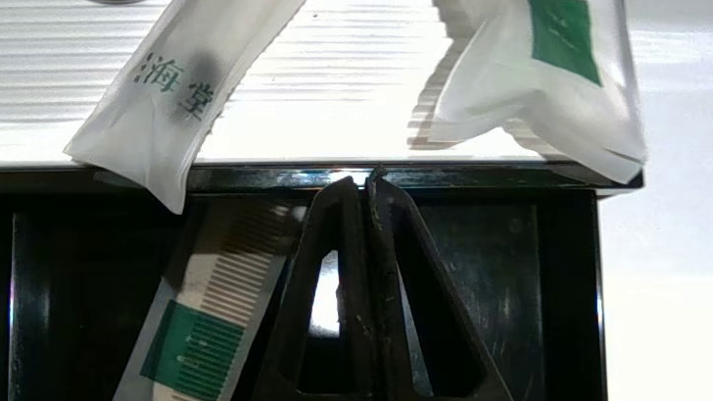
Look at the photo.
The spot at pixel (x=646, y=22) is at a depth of 16.6 inches.
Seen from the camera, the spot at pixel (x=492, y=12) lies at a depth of 6.8 inches.
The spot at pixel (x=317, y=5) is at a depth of 7.6 inches.
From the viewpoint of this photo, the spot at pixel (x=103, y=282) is 8.7 inches away.
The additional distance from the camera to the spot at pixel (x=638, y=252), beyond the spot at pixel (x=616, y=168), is 8.9 inches.
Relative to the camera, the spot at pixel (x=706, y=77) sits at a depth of 17.7 inches.
